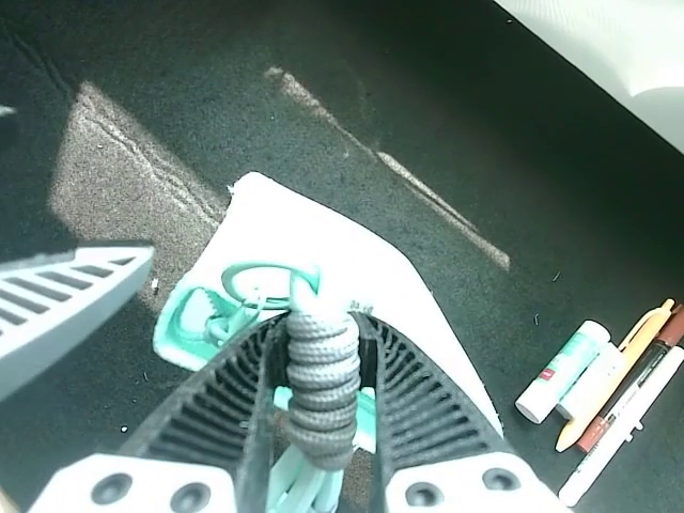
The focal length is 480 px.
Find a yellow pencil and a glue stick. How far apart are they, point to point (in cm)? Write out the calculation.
Yellow pencil: pixel (654, 320), depth ~ 37.3 cm
Glue stick: pixel (540, 398), depth ~ 33.9 cm
Offset in the image plane ~ 11.3 cm
Depth offset = 37.3 - 33.9 = 3.4 cm
Straight-line distance = sqrt(offset in the image plane**2 + depth offset**2) = sqrt(11.3**2 + 3.4**2) = 11.8 cm
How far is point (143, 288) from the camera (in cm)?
33.2
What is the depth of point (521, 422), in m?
0.34
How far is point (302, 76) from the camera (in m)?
0.39
